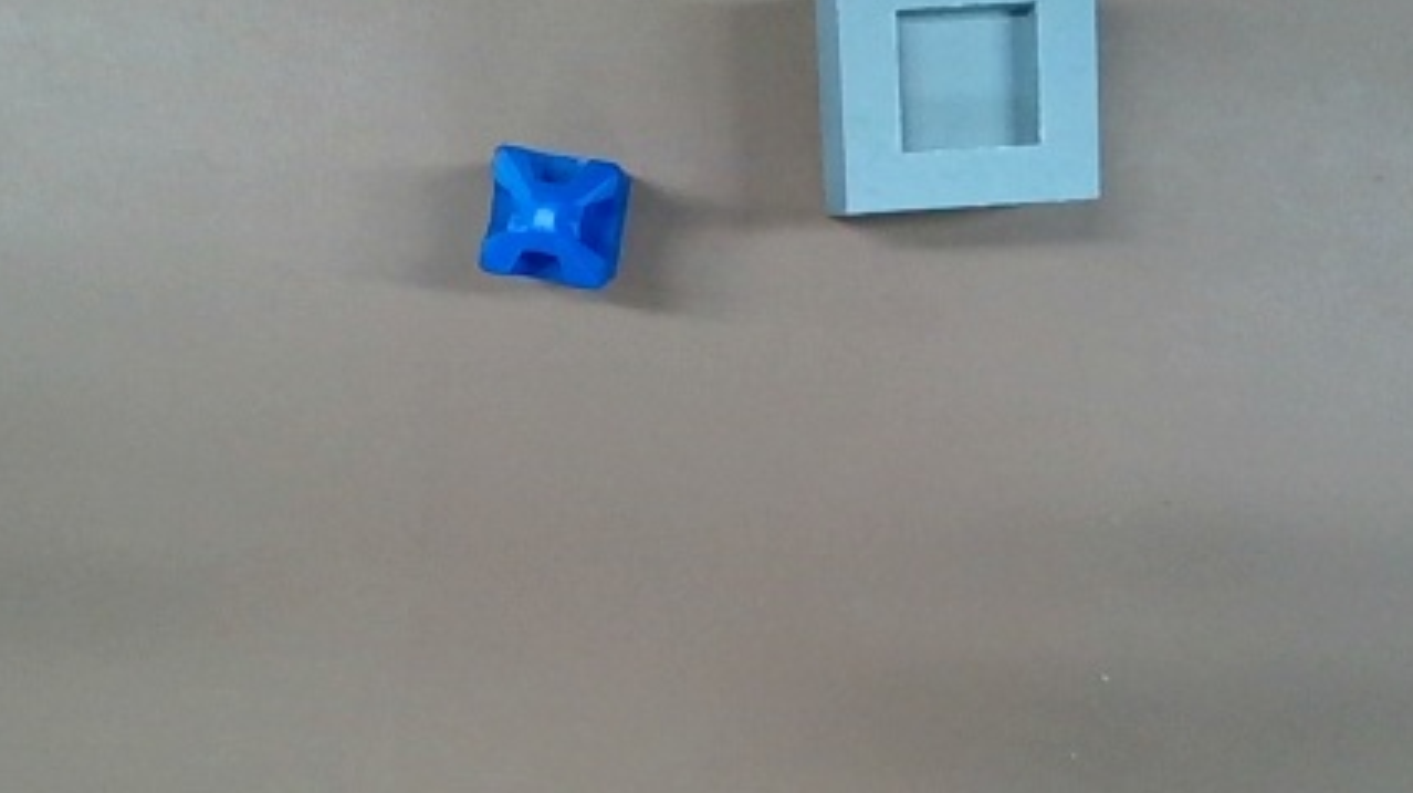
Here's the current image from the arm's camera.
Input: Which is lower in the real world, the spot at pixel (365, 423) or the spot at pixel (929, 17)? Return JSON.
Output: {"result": "spot at pixel (365, 423)"}
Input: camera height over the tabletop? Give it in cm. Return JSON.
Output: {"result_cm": 53.8}
